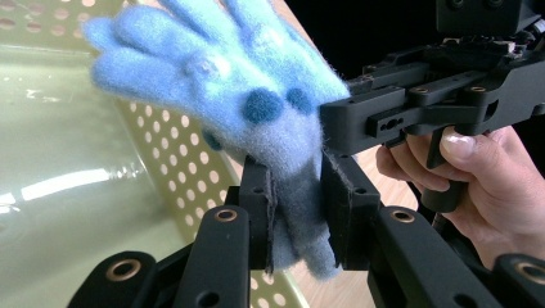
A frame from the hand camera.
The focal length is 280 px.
[request] Compute the depth of the basket at column 166, row 167 in camera coordinates. (in centimeters) Just the number.
[reply] 22
[request] Estimate how far from the lens point column 280, row 248 is. (in centimeters) Just the number.
[reply] 9
[request] distance camera point column 296, row 87
(in centimeters) Just the number.
[reply] 10
[request] Point column 77, row 75: less than 13 cm from camera? True or false?
[reply] False
[request] Determine the distance from the basket at column 166, row 167 to point column 436, row 57. (in centimeters) Just the number.
[reply] 20
[request] Could you estimate how far point column 426, row 132 is from the camera (centimeters)? Just the number.
[reply] 13
[request] Find the depth of point column 35, row 40. (in centimeters) Just the number.
[reply] 21
[request] Which is closer to the camera if you compare point column 420, row 122 and point column 436, row 57?
[reply] point column 420, row 122
